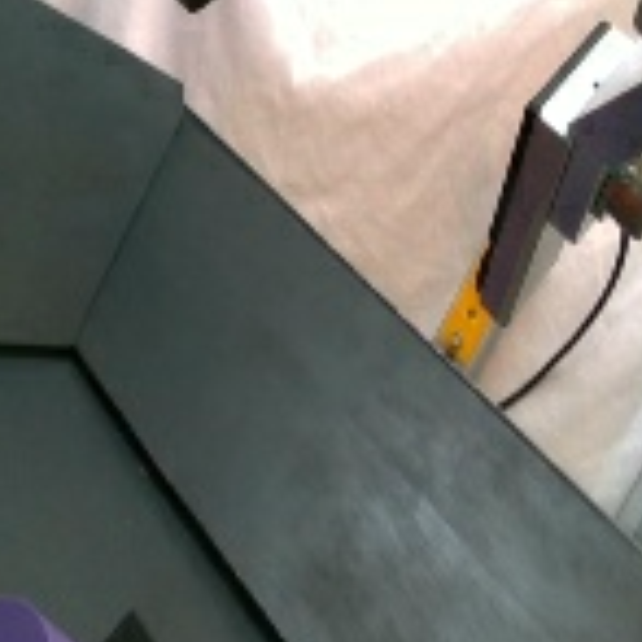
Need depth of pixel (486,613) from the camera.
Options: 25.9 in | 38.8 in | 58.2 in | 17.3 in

17.3 in

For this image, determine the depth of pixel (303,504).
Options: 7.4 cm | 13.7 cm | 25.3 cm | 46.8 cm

46.8 cm

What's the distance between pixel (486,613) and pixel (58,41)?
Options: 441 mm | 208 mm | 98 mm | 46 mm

441 mm

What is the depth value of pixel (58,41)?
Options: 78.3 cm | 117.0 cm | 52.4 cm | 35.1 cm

52.4 cm

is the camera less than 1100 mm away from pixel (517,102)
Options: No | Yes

Yes

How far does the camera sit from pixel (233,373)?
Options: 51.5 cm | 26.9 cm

51.5 cm

